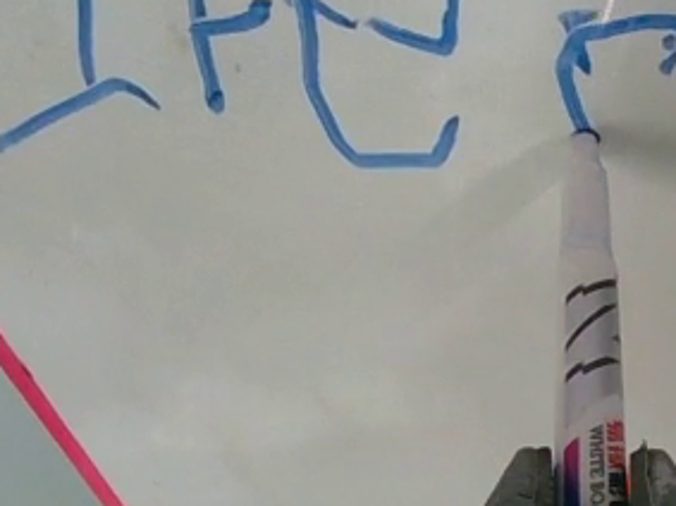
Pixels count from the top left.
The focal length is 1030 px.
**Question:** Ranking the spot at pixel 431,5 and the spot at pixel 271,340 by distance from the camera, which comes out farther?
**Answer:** the spot at pixel 271,340

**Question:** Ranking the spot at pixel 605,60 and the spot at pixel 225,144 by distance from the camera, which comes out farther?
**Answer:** the spot at pixel 225,144

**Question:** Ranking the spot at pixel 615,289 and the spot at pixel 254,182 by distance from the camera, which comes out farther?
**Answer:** the spot at pixel 254,182

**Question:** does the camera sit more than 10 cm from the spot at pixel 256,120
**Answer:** yes

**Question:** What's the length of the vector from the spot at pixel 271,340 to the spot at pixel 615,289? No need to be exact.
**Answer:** 11 cm

